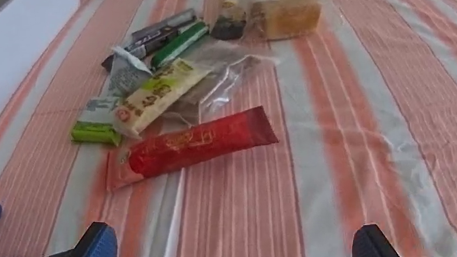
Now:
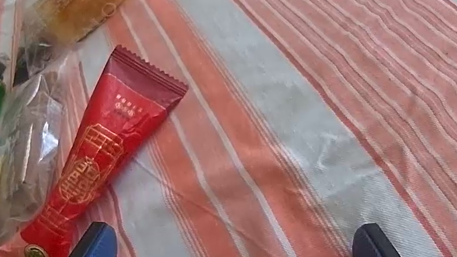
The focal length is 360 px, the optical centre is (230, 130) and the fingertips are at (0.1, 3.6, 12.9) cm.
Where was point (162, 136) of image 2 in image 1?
[321, 107]
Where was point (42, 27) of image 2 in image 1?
[265, 18]
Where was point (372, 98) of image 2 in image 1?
[429, 136]
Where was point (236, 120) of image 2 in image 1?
[364, 117]
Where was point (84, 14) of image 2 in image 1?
[288, 27]
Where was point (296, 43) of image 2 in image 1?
[402, 101]
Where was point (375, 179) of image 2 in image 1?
[420, 162]
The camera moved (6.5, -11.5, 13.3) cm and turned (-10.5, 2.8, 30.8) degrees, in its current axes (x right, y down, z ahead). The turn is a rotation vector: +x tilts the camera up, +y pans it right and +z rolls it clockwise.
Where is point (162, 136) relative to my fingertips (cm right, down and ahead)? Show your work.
Same point in image 1: (321, 107)
Lens distortion: small
With the camera's turn undone = (321, 107) rotated by (10.5, -2.8, -30.8) degrees = (264, 2)
Shift in y = 2 − 136 = -134 px
Pixels from centre = 2 − 130 = -128 px
Depth = (focal length × move down − pixels from centre × move ahead) / shift = (360 × (-11.5) − (-128) × 13.3) / (-134) = (-4140 − (-1702.4)) / (-134) = -2437.6 / (-134) = 18.2 cm
Right of the camera = (x − centre x) × depth / focal length = (162 − 230) × 18.2 / 360 = -3.4 cm
Down from the camera = (y − centre y) × depth / focal length = (136 − 130) × 18.2 / 360 = 0.3 cm
Offset = (right, down, depth) − fingertips = (-3.4, 0.3, 18.2) − (0.1, 3.6, 12.9) = (-3.5, -3.3, 5.3) cm
Would closing now pinch that exact spot? no
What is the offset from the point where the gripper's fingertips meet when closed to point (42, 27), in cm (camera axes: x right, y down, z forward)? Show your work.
Same point in image 1: (265, 18)
Lens distortion: too large to triangulate
Depth by eye ≈ 22.6 cm
Right of the camera ≈ -13.5 cm
Down from the camera ≈ -7.4 cm
Offset = (right, down, depth) − fingertips = (-13.5, -7.4, 22.6) − (0.1, 3.6, 12.9) = (-13.6, -11.0, 9.7) cm
Would closing now pinch that exact spot? no
